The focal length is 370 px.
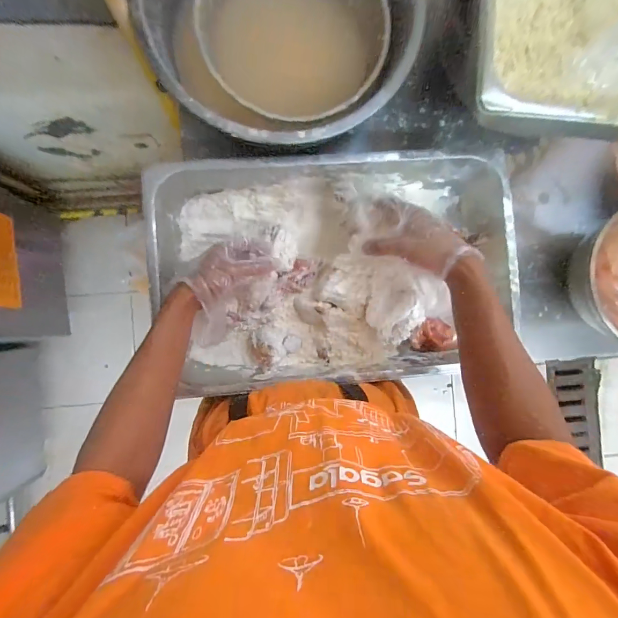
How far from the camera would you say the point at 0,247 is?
89.3 centimetres

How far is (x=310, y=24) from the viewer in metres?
0.638

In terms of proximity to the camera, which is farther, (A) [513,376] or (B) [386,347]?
(B) [386,347]

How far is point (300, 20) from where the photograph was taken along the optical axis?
0.634 meters

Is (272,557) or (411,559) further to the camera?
(272,557)

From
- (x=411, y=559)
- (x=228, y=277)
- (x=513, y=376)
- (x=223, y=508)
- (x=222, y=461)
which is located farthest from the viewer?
(x=228, y=277)

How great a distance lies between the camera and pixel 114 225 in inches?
53.22

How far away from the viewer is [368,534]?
0.197m

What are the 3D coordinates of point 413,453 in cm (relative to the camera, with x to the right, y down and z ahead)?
(8.0, 11.1, 28.3)

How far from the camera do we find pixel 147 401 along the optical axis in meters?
0.406

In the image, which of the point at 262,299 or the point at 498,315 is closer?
the point at 498,315

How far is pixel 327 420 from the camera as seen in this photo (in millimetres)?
318

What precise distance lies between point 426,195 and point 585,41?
27.2 cm

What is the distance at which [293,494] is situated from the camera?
24.7 cm

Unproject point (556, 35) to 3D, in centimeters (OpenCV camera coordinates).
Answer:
(33.1, -36.7, 49.6)

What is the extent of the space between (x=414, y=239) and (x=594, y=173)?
45.8 centimetres

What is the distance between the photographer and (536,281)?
2.162 ft

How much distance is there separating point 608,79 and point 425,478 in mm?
565

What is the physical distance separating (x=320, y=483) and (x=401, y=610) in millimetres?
95

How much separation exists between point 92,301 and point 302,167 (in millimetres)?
1158

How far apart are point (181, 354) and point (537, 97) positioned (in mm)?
562

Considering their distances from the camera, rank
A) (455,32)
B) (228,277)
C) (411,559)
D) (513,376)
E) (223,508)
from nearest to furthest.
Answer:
(411,559) < (223,508) < (513,376) < (228,277) < (455,32)

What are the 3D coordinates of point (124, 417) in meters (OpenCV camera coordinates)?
(-0.194, 0.114, 0.389)
